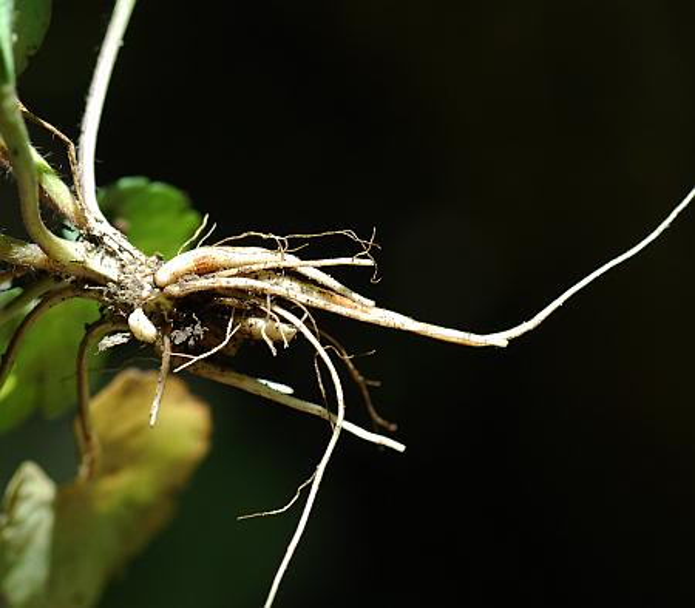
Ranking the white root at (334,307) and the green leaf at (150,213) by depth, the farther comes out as the green leaf.
